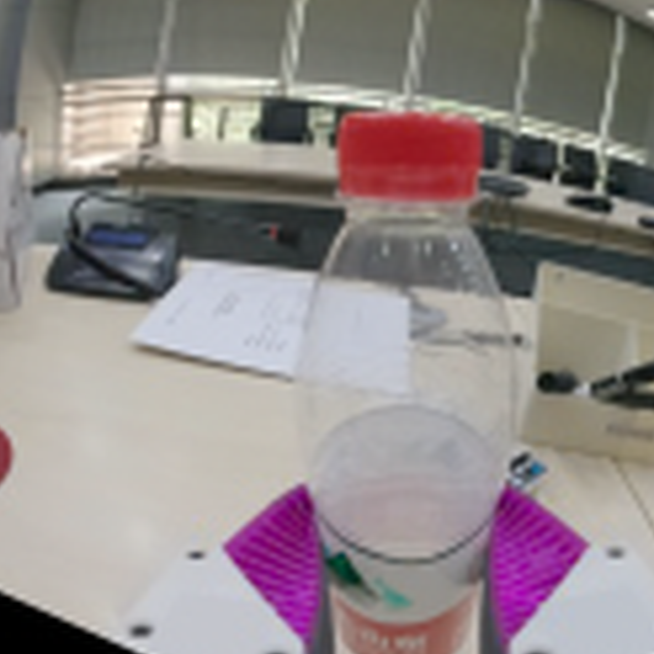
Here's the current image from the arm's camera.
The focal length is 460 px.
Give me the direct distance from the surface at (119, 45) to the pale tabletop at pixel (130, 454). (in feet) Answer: 17.4 ft
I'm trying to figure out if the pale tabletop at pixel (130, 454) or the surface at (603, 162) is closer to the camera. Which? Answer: the pale tabletop at pixel (130, 454)
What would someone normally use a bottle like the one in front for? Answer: It is normally used for holding a drink.
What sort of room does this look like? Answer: A meeting or conference room.
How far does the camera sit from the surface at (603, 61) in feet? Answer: 14.5 ft
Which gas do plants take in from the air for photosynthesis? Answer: Carbon dioxide.
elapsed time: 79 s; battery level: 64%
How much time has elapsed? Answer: The elapsed time is 79 seconds.
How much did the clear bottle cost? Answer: The photo can't show that.
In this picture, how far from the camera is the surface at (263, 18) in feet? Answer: 13.5 ft
